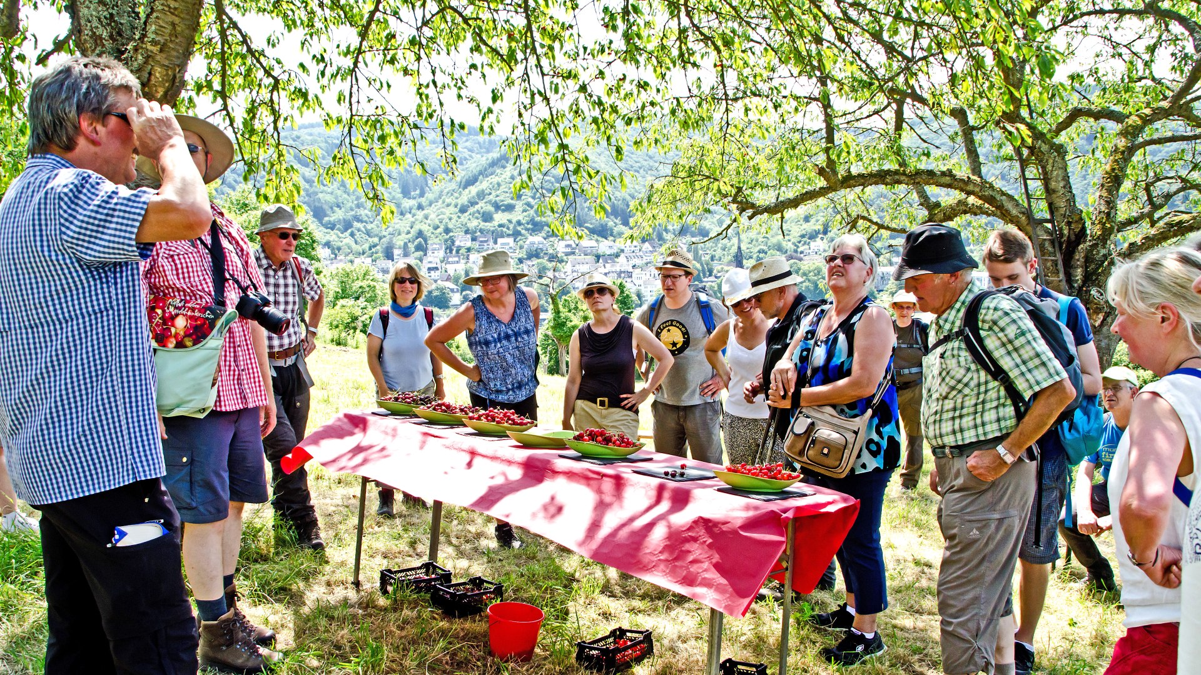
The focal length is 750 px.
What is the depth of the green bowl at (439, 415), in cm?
410.2
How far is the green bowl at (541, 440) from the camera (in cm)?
347.1
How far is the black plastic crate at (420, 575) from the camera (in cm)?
399.6
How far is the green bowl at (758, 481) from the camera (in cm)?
260.0
